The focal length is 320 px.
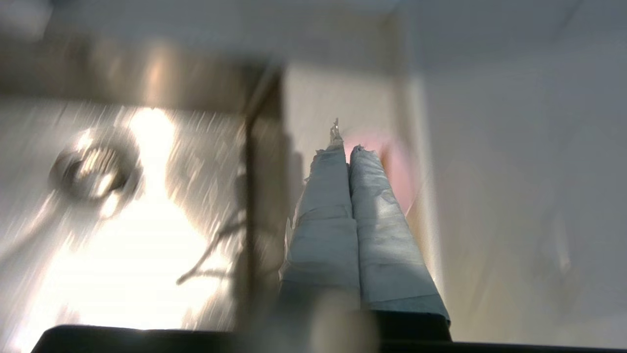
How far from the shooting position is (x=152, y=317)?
50.1 centimetres

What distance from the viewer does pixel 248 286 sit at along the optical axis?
1.826 ft

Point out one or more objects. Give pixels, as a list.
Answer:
- pink bowl (392, 161)
